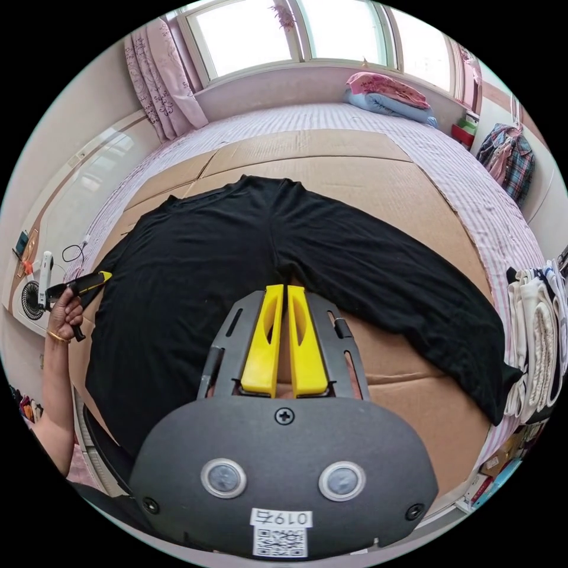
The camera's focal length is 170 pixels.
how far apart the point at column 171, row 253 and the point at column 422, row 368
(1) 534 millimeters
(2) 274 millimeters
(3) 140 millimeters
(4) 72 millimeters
1
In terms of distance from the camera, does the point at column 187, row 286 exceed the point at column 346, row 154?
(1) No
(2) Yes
1
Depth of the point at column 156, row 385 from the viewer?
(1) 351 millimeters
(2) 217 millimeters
2
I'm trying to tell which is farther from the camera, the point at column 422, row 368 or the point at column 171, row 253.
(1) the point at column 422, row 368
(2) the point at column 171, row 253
2
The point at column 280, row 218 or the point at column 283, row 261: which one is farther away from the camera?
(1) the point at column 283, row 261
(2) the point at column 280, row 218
2
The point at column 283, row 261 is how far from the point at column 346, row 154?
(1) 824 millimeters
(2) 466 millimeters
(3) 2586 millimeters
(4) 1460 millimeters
2
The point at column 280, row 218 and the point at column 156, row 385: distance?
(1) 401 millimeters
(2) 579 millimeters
1
